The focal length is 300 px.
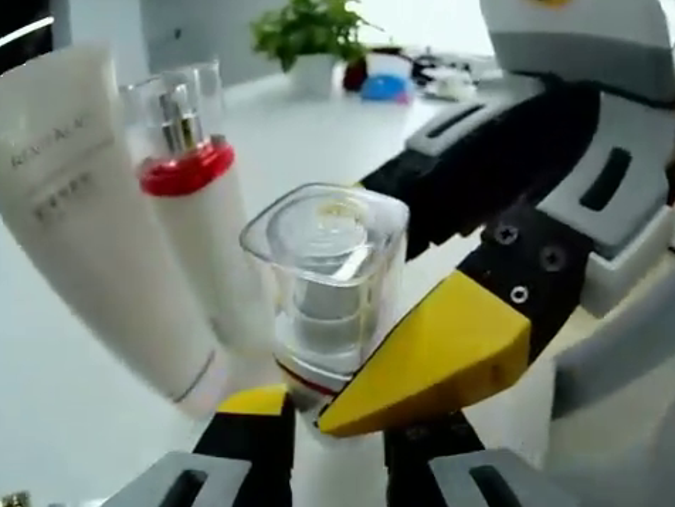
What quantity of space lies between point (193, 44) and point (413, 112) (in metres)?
2.614

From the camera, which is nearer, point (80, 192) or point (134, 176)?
point (80, 192)

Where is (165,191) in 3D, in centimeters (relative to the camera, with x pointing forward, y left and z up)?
(9.9, 6.5, 2.4)

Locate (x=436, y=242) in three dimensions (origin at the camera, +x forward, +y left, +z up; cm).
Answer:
(9.6, -3.3, 0.4)

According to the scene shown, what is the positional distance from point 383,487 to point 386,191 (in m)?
0.139

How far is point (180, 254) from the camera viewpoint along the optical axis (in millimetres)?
111

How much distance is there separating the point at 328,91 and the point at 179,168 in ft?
2.669

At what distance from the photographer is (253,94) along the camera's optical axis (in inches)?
35.42

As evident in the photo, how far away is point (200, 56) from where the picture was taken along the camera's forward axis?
6.980ft

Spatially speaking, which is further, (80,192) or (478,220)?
(478,220)

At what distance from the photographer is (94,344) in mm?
174

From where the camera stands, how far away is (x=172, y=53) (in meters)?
2.132

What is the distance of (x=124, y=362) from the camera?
0.096 m

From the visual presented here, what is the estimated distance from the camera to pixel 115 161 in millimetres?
76

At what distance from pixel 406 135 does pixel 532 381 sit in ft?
1.479

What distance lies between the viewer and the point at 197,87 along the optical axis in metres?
0.101

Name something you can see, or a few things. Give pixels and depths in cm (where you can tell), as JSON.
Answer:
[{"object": "white tube", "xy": [85, 226], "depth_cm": 6.8}, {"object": "white bench", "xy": [0, 389]}, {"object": "potted plant", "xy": [312, 31], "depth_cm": 64.7}, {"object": "clear square cap", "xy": [322, 279]}]

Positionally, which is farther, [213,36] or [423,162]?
[213,36]
